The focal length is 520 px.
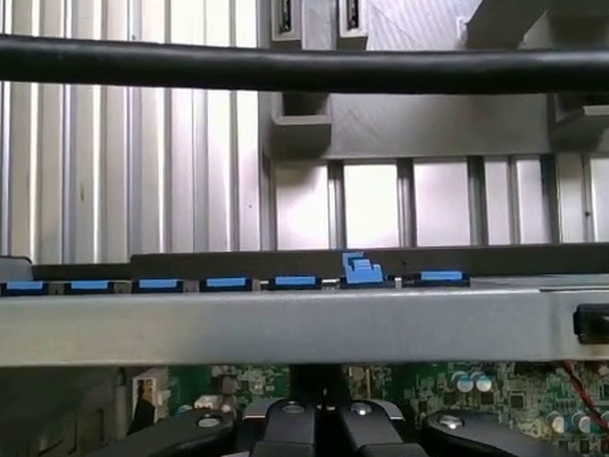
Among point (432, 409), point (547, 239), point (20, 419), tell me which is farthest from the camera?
point (547, 239)

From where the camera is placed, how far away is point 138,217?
0.986 ft

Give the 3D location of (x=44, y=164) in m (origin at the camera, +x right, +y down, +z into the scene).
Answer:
(-0.157, -0.038, 0.305)

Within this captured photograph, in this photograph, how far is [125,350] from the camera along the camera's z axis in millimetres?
125

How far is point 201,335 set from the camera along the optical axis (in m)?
0.125

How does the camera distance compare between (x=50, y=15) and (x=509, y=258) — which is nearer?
(x=509, y=258)

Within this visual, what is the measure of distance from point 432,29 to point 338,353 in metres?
0.235

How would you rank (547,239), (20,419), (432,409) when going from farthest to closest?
(547,239)
(432,409)
(20,419)

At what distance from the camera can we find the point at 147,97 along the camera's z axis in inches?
12.10

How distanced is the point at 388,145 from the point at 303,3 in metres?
0.095

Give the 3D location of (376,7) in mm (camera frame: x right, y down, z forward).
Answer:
(41, -126, 301)

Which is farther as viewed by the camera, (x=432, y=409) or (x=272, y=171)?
(x=272, y=171)

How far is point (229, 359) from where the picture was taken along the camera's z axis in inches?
4.90

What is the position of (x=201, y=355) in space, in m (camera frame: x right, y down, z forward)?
(-0.025, 0.031, 0.124)

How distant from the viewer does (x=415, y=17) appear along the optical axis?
0.300 metres

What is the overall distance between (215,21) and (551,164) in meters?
0.211

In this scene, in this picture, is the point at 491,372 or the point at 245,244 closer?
the point at 491,372

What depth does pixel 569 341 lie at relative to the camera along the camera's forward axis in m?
0.124

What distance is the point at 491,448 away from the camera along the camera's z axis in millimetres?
100

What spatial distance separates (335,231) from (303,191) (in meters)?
0.029

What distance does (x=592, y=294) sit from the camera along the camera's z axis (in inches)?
4.96

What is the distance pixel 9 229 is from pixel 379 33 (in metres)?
0.246

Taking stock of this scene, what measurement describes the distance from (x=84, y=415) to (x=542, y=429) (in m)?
0.221
